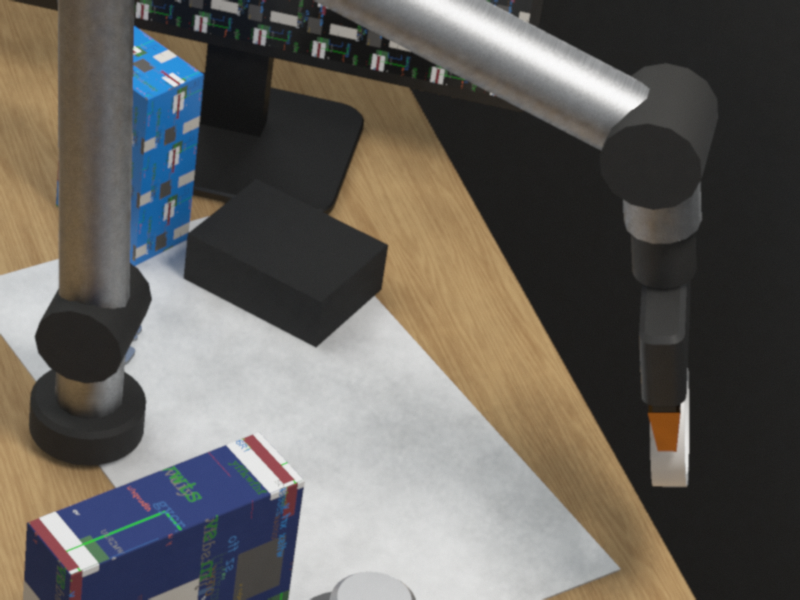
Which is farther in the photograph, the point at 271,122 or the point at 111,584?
the point at 271,122

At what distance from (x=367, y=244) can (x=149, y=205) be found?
0.18m

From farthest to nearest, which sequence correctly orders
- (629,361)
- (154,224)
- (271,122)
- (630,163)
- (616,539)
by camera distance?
(629,361), (271,122), (154,224), (616,539), (630,163)

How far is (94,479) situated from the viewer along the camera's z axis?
81.21 inches

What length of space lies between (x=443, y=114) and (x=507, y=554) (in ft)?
4.36

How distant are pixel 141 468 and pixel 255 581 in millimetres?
207

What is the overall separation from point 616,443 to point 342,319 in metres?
0.77

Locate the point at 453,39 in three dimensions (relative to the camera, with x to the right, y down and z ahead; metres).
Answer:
(0.035, -0.168, 1.767)

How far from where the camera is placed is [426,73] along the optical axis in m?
2.31

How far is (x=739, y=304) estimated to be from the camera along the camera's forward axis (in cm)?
260.7

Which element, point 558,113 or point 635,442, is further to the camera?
point 635,442

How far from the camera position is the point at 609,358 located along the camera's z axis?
2.92 m

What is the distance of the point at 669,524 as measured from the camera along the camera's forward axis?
9.258 ft

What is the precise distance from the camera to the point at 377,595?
1641 mm

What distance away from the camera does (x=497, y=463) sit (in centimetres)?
212.9

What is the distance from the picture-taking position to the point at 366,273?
2.23 meters

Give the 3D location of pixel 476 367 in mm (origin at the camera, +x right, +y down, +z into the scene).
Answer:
(62, 55, 2217)
